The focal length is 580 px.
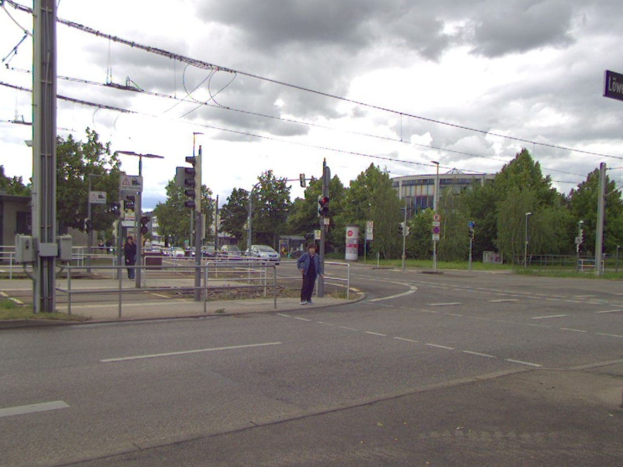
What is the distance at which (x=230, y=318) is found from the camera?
1084cm

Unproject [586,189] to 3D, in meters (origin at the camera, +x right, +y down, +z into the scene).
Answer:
(31.28, -4.87, 72.16)

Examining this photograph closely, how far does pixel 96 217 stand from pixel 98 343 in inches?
993

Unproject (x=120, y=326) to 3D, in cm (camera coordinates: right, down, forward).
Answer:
(-327, 153, 948)

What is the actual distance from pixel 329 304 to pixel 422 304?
2526 mm

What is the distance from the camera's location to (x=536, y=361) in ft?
26.7

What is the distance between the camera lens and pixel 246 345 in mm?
8224

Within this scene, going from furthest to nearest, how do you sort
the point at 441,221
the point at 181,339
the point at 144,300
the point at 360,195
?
1. the point at 360,195
2. the point at 441,221
3. the point at 144,300
4. the point at 181,339

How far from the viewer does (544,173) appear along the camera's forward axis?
7040 cm

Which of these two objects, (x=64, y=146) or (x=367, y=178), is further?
(x=367, y=178)

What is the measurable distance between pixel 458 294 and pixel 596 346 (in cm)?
985

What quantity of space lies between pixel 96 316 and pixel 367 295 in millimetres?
9030

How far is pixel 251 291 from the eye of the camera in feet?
54.6

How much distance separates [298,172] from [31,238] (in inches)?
1269

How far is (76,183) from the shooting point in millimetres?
29505

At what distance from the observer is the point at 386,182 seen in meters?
77.8

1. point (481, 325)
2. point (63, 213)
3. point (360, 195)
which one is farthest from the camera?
point (360, 195)

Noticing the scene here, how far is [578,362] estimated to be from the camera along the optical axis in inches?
314

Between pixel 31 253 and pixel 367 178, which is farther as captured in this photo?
pixel 367 178

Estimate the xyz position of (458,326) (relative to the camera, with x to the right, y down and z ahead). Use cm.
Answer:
(268, 167, 1119)

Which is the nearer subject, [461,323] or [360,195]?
[461,323]

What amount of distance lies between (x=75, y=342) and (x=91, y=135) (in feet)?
87.8

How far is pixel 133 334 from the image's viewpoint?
8.74 meters
